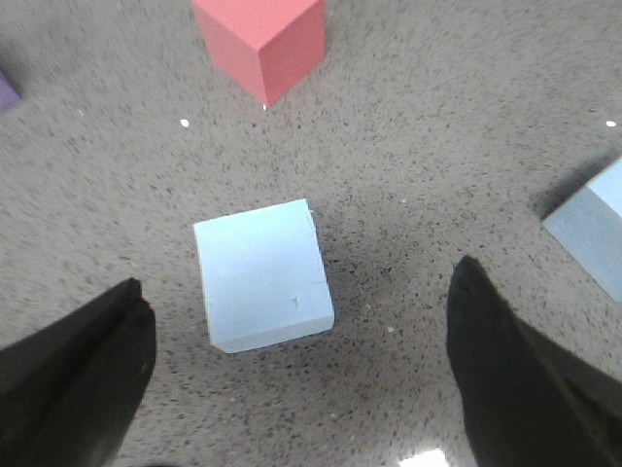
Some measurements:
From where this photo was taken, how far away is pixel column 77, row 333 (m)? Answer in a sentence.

Pixel column 77, row 333 lies at roughly 0.077 m from the camera.

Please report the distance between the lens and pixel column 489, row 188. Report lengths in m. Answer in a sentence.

In this image, the depth of pixel column 489, row 188 is roughly 0.311 m.

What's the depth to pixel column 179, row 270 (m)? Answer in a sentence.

By my estimate, pixel column 179, row 270 is 0.294 m from the camera.

